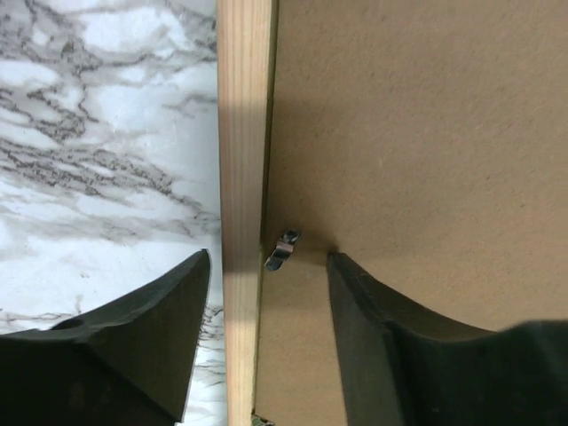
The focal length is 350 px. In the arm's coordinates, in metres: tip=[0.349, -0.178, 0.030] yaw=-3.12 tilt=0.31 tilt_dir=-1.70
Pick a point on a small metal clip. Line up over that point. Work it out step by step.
Small metal clip: pixel (285, 244)
Where the gripper would land: (271, 255)
Gap right in the image ≈ 0.006 m
Gap up in the image ≈ 0.006 m
Image right, in the arm's axes = (cos(yaw), sin(yaw)) = (cos(-3.12), sin(-3.12)) = (-1.000, -0.022)
Image up, in the arm's axes = (-sin(yaw), cos(yaw)) = (0.022, -1.000)
Move = gap right × image right + gap up × image up = 0.006 × (-1.000, -0.022) + 0.006 × (0.022, -1.000) = (-0.006, -0.006) m
New position = tip + move = (0.349, -0.178) + (-0.006, -0.006) = (0.343, -0.184) m
Distance to move = √((-0.006)² + (-0.006)²) = 0.008 m
Lined up to begin with (within 0.02 m)? 0.008 < 0.02, so yes
